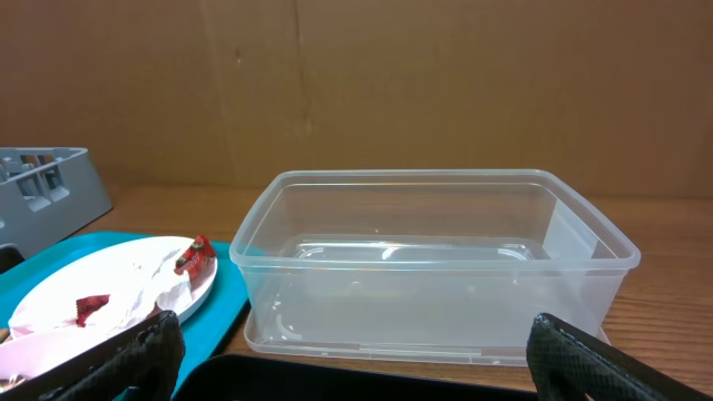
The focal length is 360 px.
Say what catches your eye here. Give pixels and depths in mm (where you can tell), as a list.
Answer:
- plate [78,273]: 410 mm
- tub [433,256]

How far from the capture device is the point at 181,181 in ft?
2.263

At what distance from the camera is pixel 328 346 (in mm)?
320

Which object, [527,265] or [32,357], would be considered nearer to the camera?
[527,265]

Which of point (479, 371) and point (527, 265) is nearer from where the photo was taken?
point (527, 265)

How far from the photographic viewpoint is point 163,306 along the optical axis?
33.9 cm

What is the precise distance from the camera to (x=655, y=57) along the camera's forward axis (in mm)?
500

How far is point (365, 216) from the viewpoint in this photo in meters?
0.458

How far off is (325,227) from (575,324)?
285 millimetres

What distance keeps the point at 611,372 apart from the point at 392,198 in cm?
38.0

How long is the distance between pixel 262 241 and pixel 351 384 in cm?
16.3

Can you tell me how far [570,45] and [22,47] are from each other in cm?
87.9

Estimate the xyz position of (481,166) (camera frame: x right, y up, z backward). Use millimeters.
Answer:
(213, 54, -599)

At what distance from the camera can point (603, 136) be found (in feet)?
1.817

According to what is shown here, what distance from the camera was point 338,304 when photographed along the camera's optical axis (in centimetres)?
29.7

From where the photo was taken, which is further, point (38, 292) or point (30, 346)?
point (38, 292)

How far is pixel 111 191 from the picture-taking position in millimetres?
684

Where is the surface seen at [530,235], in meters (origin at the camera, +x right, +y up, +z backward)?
(0.217, -0.045, -0.439)
